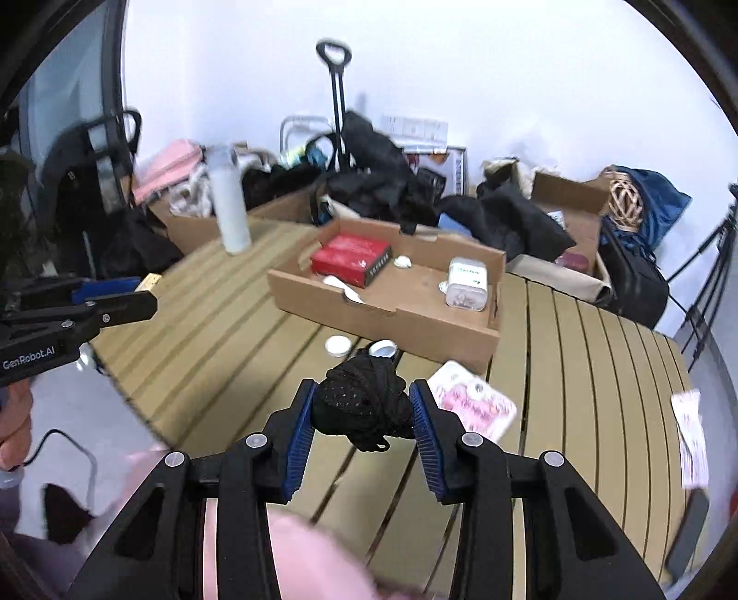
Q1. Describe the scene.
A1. A black gripper with blue pads holds a bundle of black material over a slatted table. An open cardboard box with a few items sits on the table, along with a pink-and-white card and small round white objects. Bags, boxes and other clutter are piled behind it against a white wall.

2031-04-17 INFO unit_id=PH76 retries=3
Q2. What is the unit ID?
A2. The unit ID is PH76.

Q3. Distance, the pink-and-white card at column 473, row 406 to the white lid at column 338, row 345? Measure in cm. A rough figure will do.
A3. 18 cm

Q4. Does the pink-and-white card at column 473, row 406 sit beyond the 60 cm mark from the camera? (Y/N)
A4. N

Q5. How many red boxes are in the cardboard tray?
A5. One

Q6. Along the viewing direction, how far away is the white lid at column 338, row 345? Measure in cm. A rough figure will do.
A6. 35 cm

